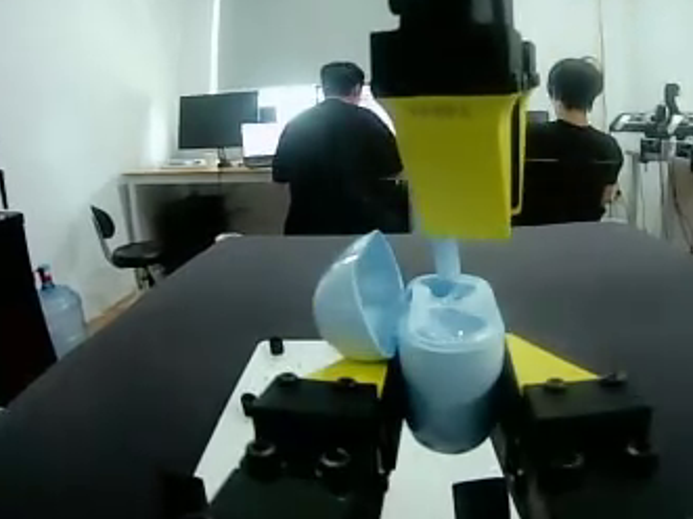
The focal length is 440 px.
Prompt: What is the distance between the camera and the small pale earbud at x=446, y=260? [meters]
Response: I'd estimate 0.120 meters.

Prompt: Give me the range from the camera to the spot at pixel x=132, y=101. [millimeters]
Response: That's 2232 millimeters.

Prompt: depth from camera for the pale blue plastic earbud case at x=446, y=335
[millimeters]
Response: It's 107 millimeters away.

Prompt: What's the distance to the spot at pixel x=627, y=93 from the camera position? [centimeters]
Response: 222.1 centimeters from the camera.

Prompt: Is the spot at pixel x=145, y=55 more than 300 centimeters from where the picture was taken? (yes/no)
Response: no

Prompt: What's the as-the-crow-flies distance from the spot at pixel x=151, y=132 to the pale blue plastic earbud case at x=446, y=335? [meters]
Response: 2.761 meters

